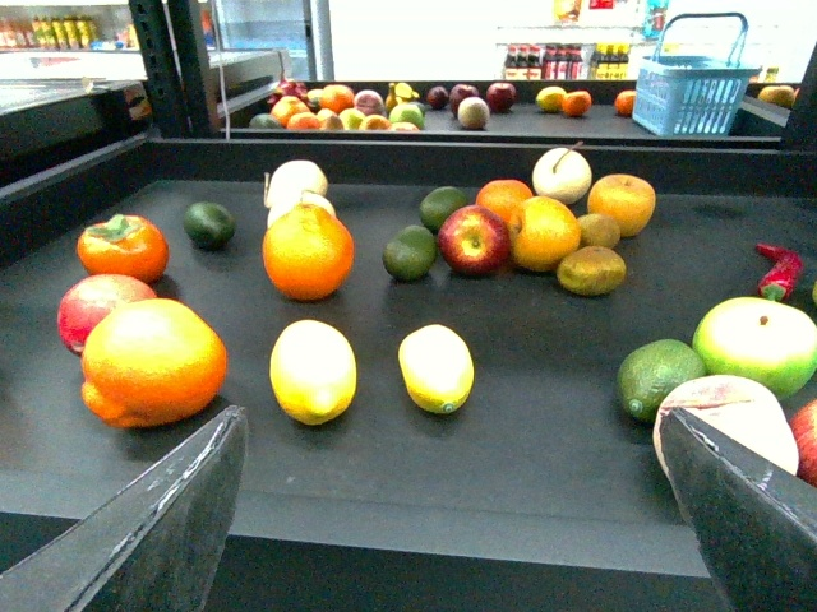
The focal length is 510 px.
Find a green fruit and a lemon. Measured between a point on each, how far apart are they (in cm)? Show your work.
Green fruit: at (656, 378), depth ≈ 38.3 cm
Lemon: at (313, 370), depth ≈ 38.0 cm
Gap across the image ≈ 25.9 cm
Depth gap = 38.3 - 38.0 = 0.3 cm
Total distance = √(gap across the image² + depth gap²) = √(25.9² + 0.3²) = 25.9 cm
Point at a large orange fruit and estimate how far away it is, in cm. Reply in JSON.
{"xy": [155, 362], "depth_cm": 35.9}
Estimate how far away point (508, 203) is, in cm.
66.7
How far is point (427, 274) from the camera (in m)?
0.63
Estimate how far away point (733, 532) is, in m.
0.08
